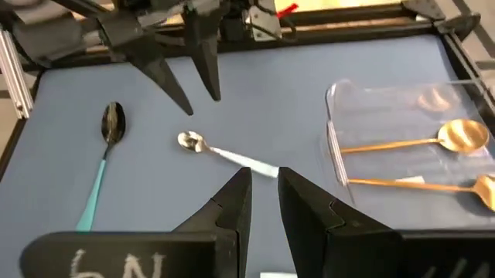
* **sideways and up-down gripper shift to the light-blue handle @ <85, 224>:** left by 0.22 m, down by 0.17 m
* **the gold spoon @ <462, 136> approach depth from fingertips:** 0.22 m
* **measured fingertip distance to the silver spoon @ <191, 140>:** 0.28 m
* **forward gap from fingertips along the gripper's pointing direction to the light-blue handle @ <85, 224>:** 0.17 m
